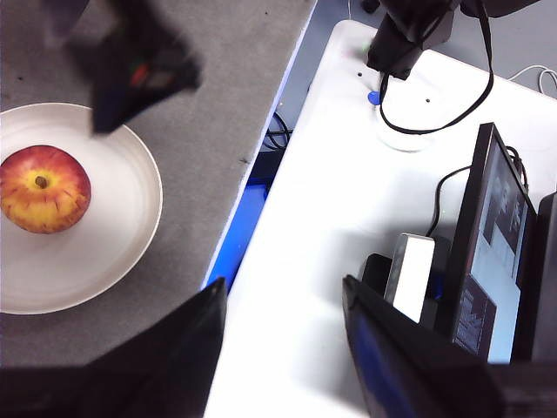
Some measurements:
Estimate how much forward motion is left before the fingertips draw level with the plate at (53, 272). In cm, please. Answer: ~19.4 cm.
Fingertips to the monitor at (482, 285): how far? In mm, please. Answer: ~242 mm.
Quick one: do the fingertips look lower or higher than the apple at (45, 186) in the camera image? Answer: Lower.
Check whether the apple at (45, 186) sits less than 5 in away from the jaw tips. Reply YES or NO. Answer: NO.
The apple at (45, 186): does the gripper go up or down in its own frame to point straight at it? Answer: Down.
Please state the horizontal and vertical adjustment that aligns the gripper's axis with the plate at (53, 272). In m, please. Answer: Left: 0.204 m and down: 0.103 m.
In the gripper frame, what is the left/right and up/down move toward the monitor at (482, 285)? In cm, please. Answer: Right: 15.7 cm and down: 9.5 cm.
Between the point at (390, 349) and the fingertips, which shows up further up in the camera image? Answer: The fingertips.
